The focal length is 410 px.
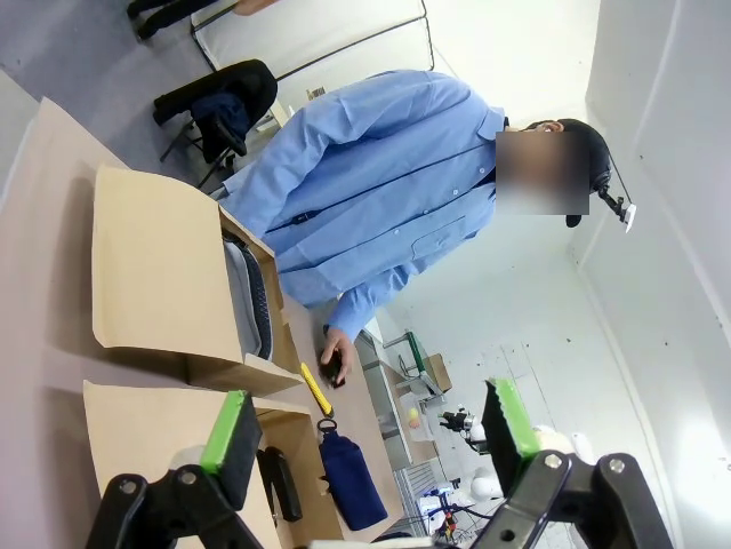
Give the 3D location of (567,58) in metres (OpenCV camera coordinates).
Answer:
(1.593, -1.747, 2.675)

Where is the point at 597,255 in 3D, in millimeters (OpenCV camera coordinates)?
(2255, -242, 3583)

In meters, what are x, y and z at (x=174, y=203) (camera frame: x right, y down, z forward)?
(-0.236, -0.096, 0.470)

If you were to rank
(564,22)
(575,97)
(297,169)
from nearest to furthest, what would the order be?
(297,169) → (564,22) → (575,97)

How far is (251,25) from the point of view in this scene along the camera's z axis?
247.9 centimetres

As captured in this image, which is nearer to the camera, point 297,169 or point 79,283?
point 79,283

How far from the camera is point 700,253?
2.079 metres

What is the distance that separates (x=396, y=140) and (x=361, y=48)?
2404 mm

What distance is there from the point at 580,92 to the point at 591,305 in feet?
6.854

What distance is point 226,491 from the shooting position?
0.094 m

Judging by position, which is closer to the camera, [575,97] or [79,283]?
[79,283]

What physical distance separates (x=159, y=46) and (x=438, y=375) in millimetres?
2938

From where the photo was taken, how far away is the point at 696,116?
5.740ft

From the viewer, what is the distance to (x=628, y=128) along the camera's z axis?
251.8 centimetres

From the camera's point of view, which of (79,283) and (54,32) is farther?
(54,32)

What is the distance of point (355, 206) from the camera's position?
34.10 inches

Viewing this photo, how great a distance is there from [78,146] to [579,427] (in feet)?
13.100

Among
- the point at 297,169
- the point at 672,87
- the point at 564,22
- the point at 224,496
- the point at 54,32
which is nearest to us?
the point at 224,496

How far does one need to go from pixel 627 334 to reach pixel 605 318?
38.7cm

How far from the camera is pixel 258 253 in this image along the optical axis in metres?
0.688

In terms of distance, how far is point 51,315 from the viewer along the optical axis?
0.306m

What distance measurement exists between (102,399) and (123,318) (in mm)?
100

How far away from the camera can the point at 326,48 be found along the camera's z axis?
8.863 ft
